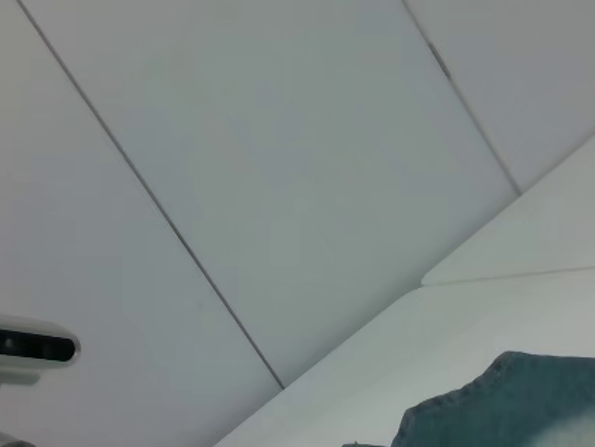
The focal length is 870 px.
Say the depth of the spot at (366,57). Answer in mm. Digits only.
1030
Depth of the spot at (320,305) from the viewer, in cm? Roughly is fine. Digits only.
98
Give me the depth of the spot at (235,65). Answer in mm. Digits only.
968
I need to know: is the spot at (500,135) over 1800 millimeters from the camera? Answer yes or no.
no
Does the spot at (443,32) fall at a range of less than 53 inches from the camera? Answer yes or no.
yes
